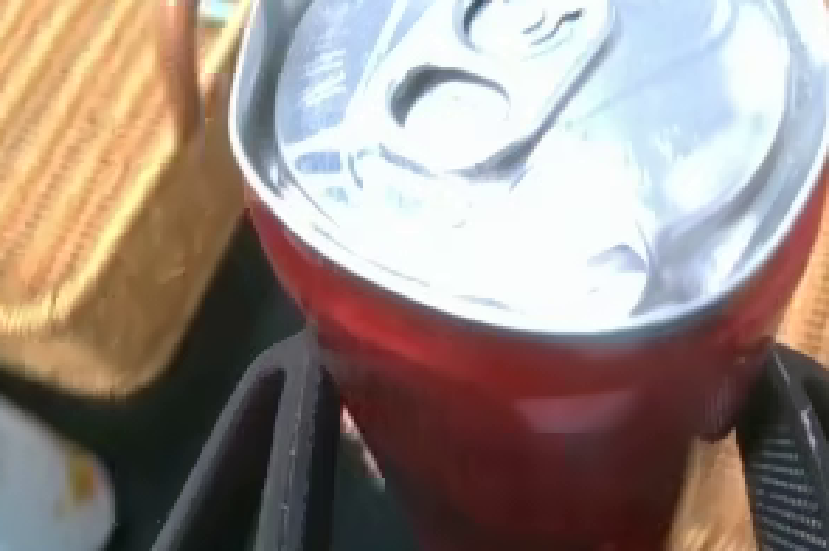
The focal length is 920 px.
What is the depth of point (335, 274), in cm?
9.6
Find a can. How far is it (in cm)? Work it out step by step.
Pixel: (535, 91)
Edge pixels: (273, 268), (802, 268)
Span in the image = 802 - 273 = 529 px
Physical span ~ 5.9 cm
Depth = focal length * physical span / span in the image = 920 * 5.9 / 529 = 10.3 cm
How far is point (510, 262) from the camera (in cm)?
9.2
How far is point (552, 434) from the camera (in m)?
0.11
